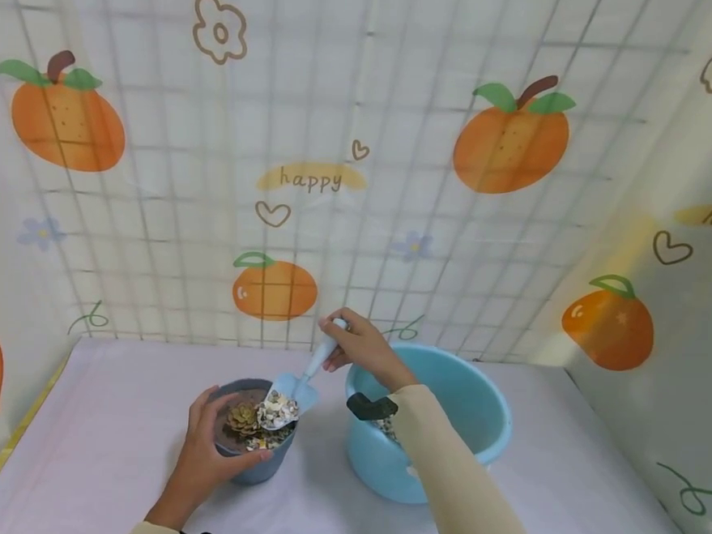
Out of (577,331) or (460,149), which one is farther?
(577,331)

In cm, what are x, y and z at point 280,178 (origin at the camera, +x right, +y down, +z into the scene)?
(-11.3, -14.5, 58.6)

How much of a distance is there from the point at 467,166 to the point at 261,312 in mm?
447

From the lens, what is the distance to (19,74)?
1.503 ft

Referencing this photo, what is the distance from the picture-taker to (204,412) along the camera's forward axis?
517 mm

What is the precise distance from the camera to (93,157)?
536mm

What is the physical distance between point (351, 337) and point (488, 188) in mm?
318

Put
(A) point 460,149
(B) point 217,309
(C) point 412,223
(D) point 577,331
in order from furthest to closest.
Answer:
1. (D) point 577,331
2. (B) point 217,309
3. (C) point 412,223
4. (A) point 460,149

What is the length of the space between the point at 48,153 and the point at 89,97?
128mm

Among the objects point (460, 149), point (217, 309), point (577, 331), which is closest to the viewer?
point (460, 149)

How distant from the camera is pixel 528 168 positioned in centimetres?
62.1

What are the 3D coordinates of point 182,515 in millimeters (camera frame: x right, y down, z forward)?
(-199, 319, 430)

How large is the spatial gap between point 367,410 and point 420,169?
37.2 cm

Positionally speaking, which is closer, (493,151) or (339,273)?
(493,151)

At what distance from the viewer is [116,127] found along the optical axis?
1.661 feet

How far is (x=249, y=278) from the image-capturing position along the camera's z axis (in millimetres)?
699

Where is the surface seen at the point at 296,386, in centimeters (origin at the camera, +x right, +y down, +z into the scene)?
(-8.5, 18.9, 56.5)

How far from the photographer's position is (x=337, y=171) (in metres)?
0.595

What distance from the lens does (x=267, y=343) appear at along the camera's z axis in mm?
826

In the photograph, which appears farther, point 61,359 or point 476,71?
point 61,359

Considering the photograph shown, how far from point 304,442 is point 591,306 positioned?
57.7 cm

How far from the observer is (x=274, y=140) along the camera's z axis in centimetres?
55.4

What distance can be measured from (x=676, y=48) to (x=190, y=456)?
795mm
